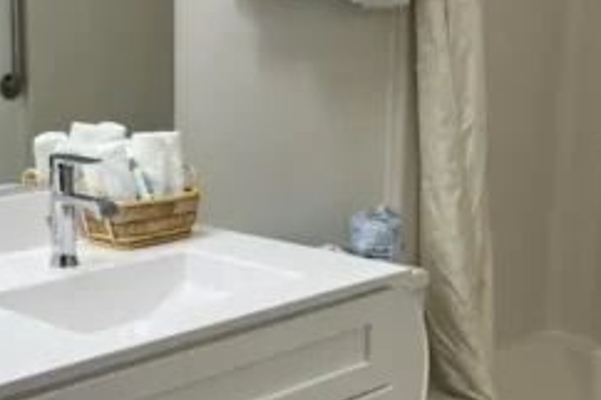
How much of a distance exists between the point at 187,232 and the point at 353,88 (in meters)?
0.66

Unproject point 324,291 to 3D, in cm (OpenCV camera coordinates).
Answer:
(3, 13, 163)

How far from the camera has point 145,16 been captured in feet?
6.83

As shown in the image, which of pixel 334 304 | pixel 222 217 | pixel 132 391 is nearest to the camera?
pixel 132 391

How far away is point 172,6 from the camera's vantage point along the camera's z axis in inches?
83.2

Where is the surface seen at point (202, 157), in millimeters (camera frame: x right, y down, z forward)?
(-195, -83, 2185)

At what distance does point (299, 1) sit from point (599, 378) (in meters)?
1.49

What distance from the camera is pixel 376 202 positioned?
8.44 feet

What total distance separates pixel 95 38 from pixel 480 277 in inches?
44.0

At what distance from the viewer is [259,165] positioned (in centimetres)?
229

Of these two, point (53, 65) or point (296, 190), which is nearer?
point (53, 65)

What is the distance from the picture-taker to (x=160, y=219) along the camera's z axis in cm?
189

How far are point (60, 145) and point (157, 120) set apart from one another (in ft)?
0.81

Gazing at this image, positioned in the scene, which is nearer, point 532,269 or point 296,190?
point 296,190

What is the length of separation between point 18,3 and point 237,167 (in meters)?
0.59

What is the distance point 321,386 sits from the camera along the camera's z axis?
5.45 ft

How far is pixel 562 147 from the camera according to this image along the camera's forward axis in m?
3.28

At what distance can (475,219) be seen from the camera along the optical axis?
2.60 meters

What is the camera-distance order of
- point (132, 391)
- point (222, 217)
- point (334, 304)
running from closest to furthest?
1. point (132, 391)
2. point (334, 304)
3. point (222, 217)

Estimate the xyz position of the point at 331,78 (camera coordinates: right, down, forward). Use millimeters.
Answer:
(63, -260, 2403)

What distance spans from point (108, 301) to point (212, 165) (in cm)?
54

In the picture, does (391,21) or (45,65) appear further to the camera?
(391,21)

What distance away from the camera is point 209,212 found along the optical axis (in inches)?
87.7
